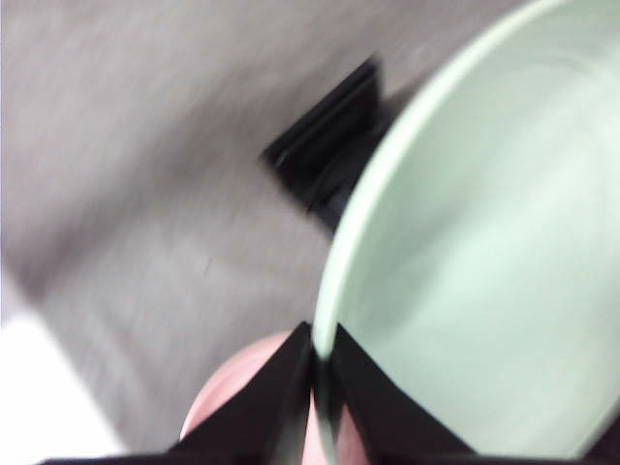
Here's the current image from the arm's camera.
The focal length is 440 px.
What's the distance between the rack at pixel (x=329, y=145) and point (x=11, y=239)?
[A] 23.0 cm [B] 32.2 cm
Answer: B
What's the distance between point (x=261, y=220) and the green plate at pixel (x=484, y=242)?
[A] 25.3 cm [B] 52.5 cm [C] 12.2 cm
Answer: A
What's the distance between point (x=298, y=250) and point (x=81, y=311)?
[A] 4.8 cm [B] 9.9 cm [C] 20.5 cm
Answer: C
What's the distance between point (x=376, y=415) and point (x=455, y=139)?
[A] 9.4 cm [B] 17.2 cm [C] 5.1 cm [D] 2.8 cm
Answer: A
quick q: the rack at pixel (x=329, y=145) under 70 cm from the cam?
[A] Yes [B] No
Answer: A
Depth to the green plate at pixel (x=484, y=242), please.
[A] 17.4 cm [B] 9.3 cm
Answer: A
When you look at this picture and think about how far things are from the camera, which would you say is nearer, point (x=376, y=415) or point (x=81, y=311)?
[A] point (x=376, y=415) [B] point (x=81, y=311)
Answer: A
